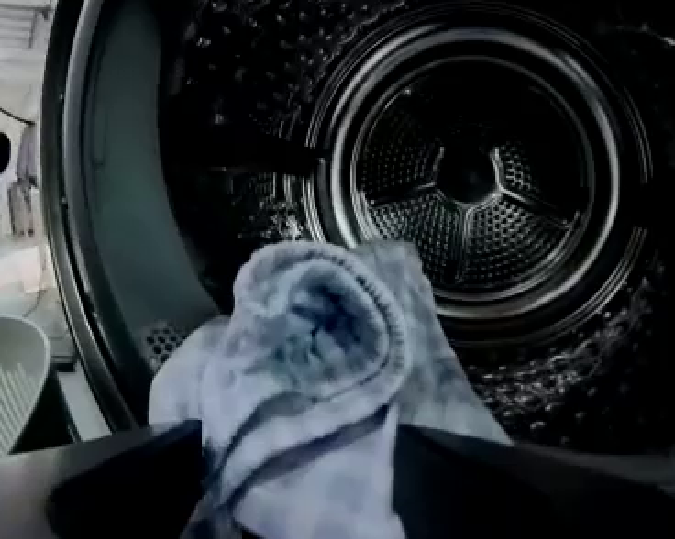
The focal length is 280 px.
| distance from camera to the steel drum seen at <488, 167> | 43.4 centimeters |
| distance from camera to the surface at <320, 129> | 49.2 centimeters |
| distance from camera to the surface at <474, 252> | 46.9 centimeters |
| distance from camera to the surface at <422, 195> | 49.0 centimeters |
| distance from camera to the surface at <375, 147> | 51.3 centimeters |
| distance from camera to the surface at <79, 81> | 10.3 centimeters |
